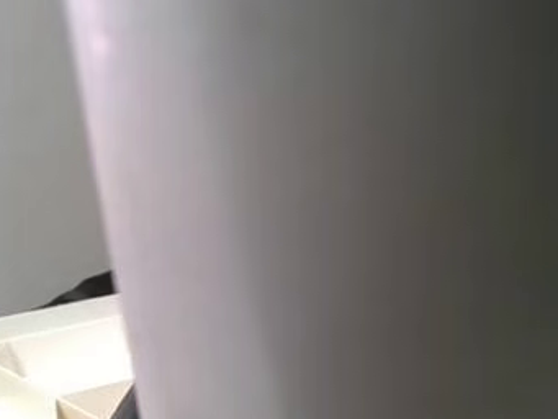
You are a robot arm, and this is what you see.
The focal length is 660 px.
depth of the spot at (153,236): 0.06 m.
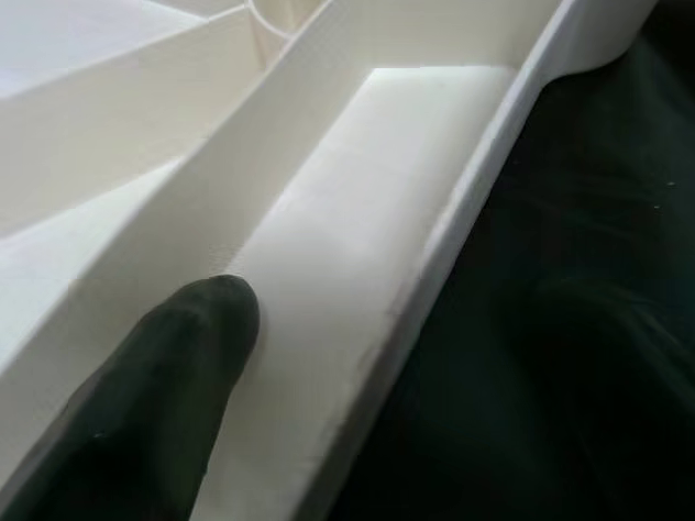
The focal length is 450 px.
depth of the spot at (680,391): 0.06 m.
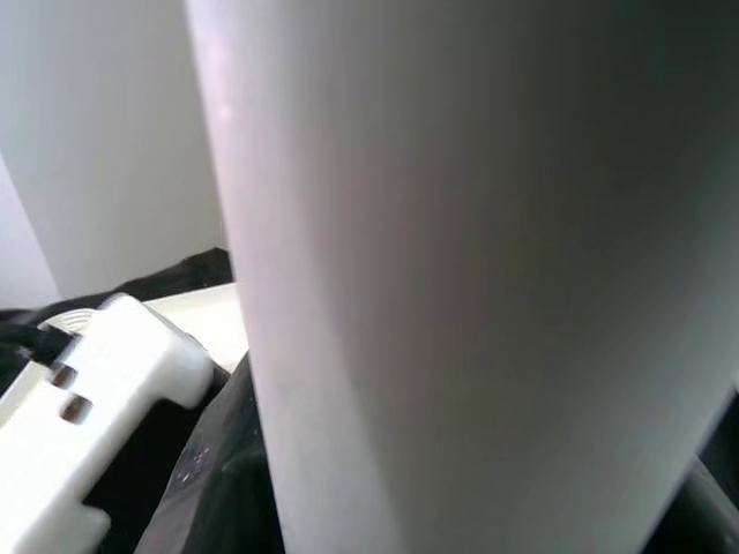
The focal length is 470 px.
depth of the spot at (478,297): 0.05 m.
